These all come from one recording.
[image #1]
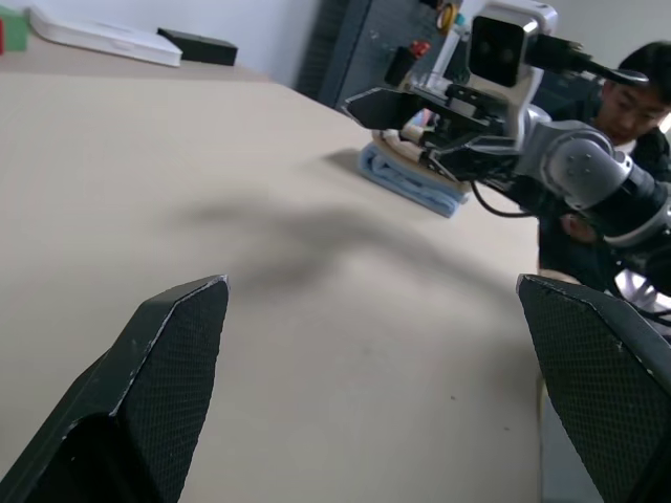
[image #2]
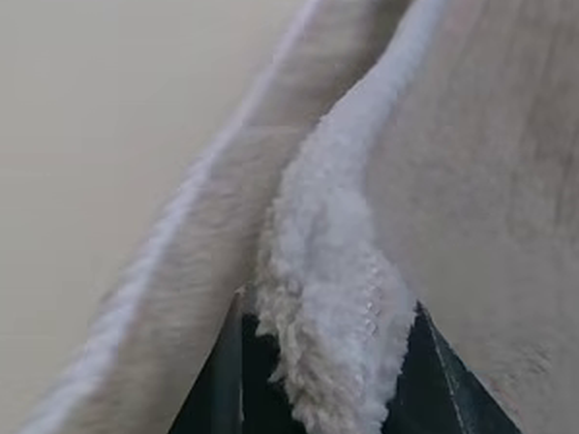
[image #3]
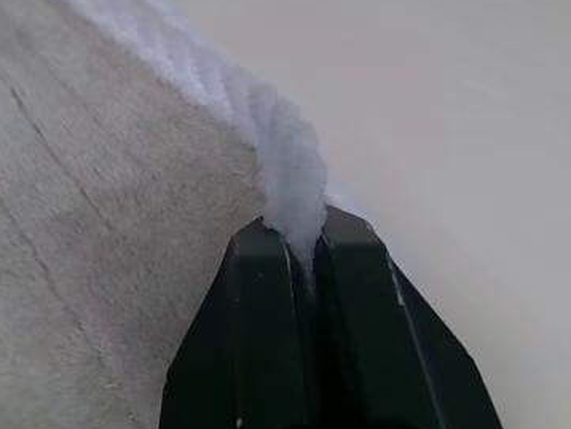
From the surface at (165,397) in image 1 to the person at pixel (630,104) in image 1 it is 1.129 m.
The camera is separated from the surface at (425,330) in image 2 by 0.071 m.
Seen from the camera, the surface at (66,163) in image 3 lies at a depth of 0.105 m.
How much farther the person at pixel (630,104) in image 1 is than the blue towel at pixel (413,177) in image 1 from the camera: 0.352 m.
